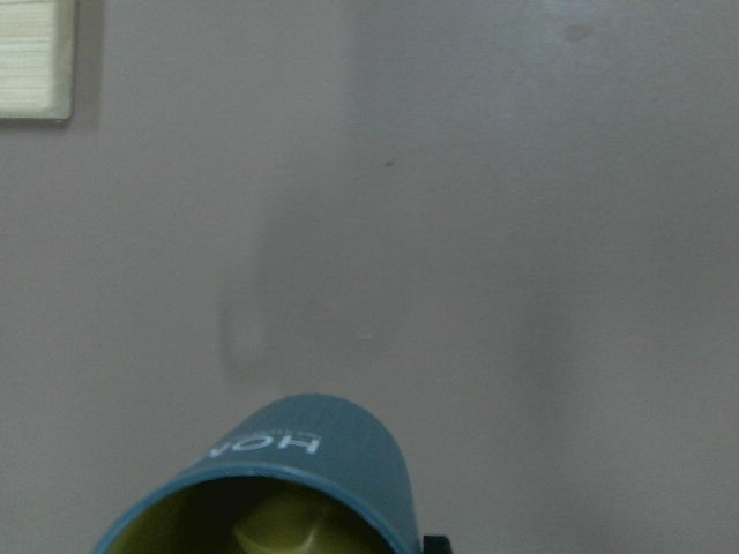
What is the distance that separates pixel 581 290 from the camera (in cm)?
26.6

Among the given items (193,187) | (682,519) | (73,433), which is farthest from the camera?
(73,433)

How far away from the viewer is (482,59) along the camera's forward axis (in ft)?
0.899

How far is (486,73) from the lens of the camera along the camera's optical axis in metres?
0.274

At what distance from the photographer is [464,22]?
0.276 meters

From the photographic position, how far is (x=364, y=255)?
11.40 inches

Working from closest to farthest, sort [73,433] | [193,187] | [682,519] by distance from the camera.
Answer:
[682,519], [193,187], [73,433]

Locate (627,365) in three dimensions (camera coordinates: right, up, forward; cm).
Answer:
(12.6, -4.4, 26.2)

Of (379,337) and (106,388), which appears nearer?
(379,337)

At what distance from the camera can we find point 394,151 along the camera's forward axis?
0.285m

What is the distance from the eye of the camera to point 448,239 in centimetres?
28.0

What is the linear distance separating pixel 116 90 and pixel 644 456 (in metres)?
0.354

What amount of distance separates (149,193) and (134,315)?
2.91 inches

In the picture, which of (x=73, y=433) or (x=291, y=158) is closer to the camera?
(x=291, y=158)

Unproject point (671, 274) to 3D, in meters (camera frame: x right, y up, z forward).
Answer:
(0.145, 0.001, 0.257)

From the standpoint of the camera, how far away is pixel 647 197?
258mm

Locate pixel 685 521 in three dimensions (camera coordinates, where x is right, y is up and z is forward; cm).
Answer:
(15.2, -11.9, 25.7)

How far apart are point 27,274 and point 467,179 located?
0.278m

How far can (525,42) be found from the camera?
0.269 metres

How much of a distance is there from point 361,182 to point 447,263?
0.208ft

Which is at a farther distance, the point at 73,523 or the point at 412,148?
the point at 73,523

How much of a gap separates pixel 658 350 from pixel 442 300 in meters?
0.107

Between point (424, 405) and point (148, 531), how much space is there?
16.6cm
